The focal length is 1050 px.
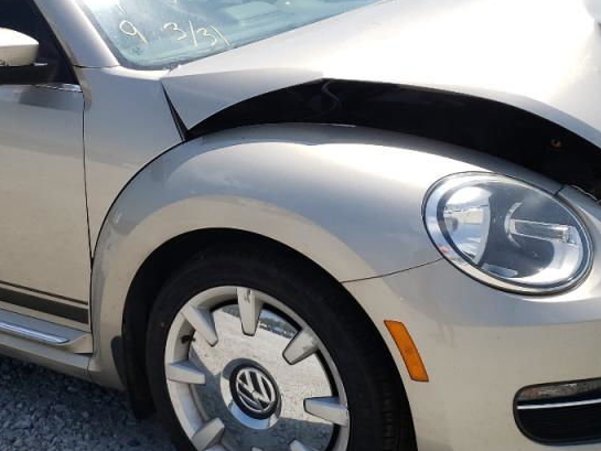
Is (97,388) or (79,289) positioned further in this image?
(97,388)

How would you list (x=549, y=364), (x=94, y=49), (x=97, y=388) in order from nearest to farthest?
1. (x=549, y=364)
2. (x=94, y=49)
3. (x=97, y=388)

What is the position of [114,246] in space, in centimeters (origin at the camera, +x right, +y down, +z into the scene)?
(-52, 6, 292)

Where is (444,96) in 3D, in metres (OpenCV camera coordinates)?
(0.36, -0.33, 2.69)

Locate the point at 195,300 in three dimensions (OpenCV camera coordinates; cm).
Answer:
(-28, 20, 281)

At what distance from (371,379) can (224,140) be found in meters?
0.73

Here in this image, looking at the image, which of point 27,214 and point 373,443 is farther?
point 27,214

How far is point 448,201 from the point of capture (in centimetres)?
254

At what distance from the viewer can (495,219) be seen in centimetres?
255

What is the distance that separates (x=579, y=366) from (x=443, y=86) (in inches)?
29.3

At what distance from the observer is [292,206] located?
2587mm

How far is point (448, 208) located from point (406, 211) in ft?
0.33

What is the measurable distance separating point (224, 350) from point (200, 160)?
51 cm

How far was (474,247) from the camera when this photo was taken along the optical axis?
2511 mm

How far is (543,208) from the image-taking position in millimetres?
2611

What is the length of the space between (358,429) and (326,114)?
0.82 meters

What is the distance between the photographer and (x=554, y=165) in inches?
111

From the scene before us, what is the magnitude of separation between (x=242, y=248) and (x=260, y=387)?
38 cm

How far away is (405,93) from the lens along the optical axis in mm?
2727

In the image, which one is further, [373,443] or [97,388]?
[97,388]

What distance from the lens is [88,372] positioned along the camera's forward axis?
311 centimetres

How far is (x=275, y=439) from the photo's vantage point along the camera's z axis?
2.83 m

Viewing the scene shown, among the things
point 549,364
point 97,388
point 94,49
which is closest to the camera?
point 549,364
